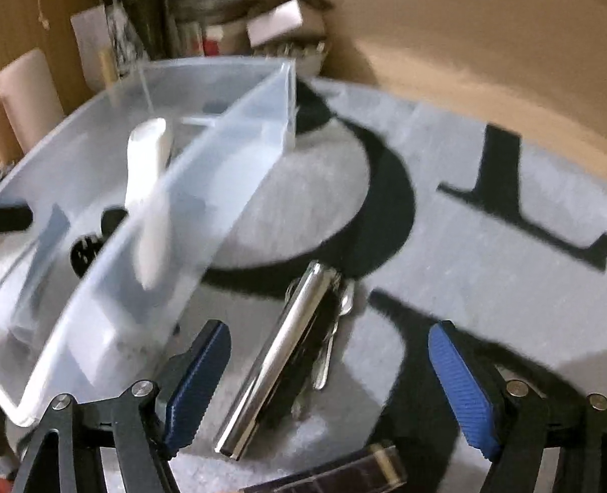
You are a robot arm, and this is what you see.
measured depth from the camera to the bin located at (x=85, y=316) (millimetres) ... 88
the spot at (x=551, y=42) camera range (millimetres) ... 202
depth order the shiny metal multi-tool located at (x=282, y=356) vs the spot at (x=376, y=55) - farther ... spot at (x=376, y=55)
